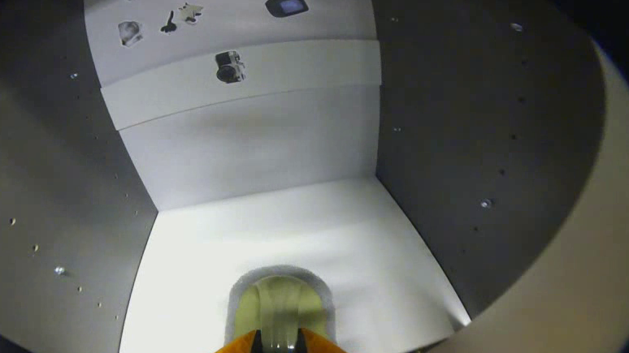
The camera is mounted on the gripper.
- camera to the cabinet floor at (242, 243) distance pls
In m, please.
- Approximately 0.287 m.
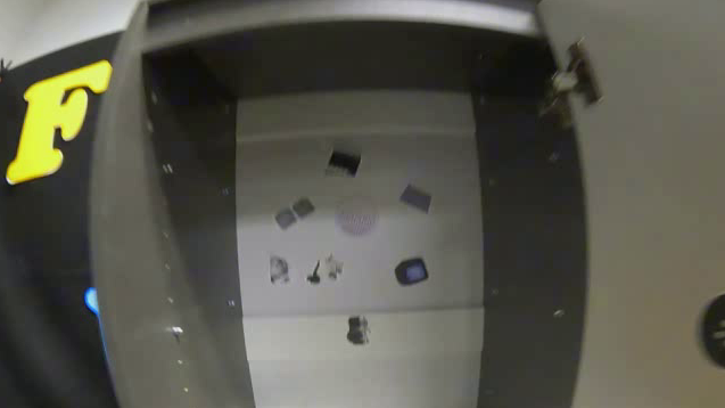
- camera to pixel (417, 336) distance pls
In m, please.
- Approximately 0.487 m.
